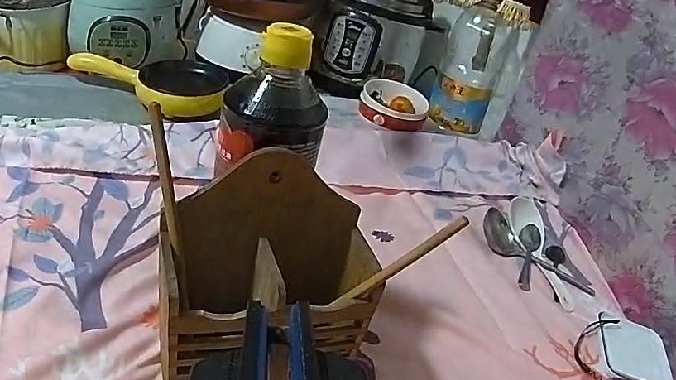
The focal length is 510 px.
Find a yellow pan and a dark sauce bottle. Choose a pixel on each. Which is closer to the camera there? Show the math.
Yellow pan: pixel (182, 87), depth ≈ 77.5 cm
Dark sauce bottle: pixel (274, 106), depth ≈ 33.7 cm
Compare the depths: 33.7 < 77.5
Closer to the camera: dark sauce bottle
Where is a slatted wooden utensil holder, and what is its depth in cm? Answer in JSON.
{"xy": [274, 199], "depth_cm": 34.4}
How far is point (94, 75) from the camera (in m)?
0.856
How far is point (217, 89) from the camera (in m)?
0.785
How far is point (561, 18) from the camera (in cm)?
68.9
